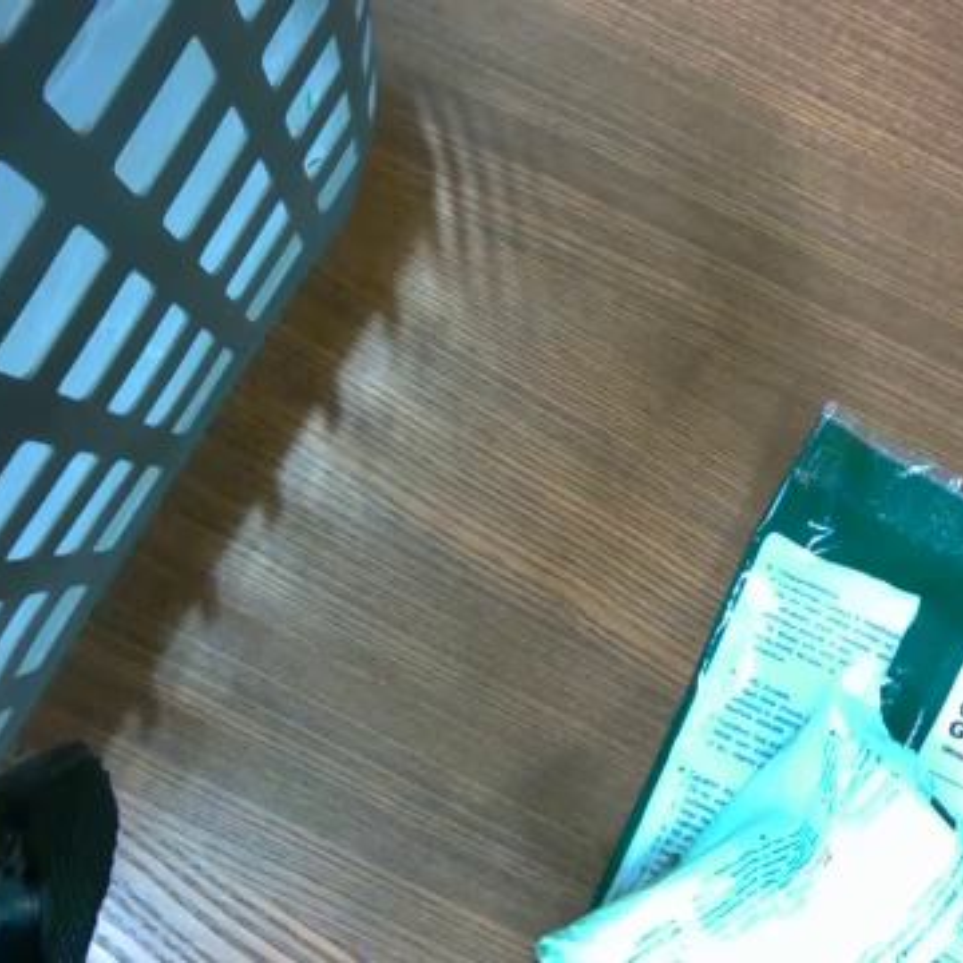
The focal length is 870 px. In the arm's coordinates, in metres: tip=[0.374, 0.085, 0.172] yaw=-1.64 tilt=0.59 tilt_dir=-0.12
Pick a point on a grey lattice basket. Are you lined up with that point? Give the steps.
Grey lattice basket: pixel (33, 183)
Where the gripper would land: (543, 667)
Offset right in the picture: about -0.075 m
Offset up in the picture: about 0.079 m
Picture right, in the arm's axes = (cos(yaw), sin(yaw)) = (cos(-1.64), sin(-1.64)) = (-0.069, -0.998)
Picture up, in the arm's axes = (-sin(yaw), cos(yaw)) = (0.998, -0.069)
Move = offset right * picture right + offset up * picture up = -0.075 * (-0.069, -0.998) + 0.079 * (0.998, -0.069) = (0.084, 0.069) m
Target = tip + move = (0.374, 0.085) + (0.084, 0.069) = (0.458, 0.154) m
Length of the move = sqrt(0.084^2 + 0.069^2) = 0.109 m
Lined up (within 0.02 m)? 0.109 >= 0.02, so no
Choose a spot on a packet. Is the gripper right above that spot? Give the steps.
Packet: pixel (918, 584)
Where the gripper would land: (543, 667)
Offset right in the picture: about 0.117 m
Offset up in the picture: about 0.027 m
Picture right, in the arm's axes = (cos(yaw), sin(yaw)) = (cos(-1.64), sin(-1.64)) = (-0.069, -0.998)
Picture up, in the arm's axes = (-sin(yaw), cos(yaw)) = (0.998, -0.069)
Move = offset right * picture right + offset up * picture up = 0.117 * (-0.069, -0.998) + 0.027 * (0.998, -0.069) = (0.019, -0.119) m
Target = tip + move = (0.374, 0.085) + (0.019, -0.119) = (0.393, -0.034) m
Length of the move = sqrt(0.019^2 + (-0.119)^2) = 0.121 m
Lined up (within 0.02 m)? 0.121 >= 0.02, so no
